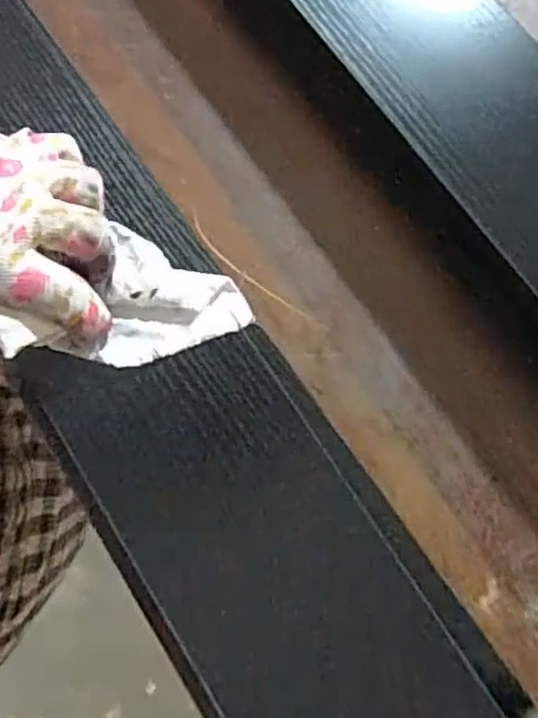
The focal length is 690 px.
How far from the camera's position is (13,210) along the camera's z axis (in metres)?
0.291

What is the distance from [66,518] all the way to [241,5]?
0.439m

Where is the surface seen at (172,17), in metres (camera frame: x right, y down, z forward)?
(-0.067, -0.234, 0.430)

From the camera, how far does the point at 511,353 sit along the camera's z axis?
427 mm

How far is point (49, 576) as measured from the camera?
63.2 centimetres

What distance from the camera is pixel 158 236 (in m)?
0.347

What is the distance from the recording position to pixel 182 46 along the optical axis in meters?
0.437

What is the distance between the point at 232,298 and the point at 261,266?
9.6 centimetres

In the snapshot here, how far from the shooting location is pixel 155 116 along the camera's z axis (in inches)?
17.16

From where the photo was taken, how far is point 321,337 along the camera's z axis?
430 mm

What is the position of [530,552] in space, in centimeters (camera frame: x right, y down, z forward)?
(14.5, 9.6, 43.3)

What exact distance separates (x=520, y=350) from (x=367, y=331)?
89 mm

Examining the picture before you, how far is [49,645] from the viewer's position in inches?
47.84

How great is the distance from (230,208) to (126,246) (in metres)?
0.118

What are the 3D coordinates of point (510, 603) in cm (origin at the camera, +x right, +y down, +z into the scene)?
(13.1, 12.1, 43.1)

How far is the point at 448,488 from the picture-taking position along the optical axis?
1.423 feet
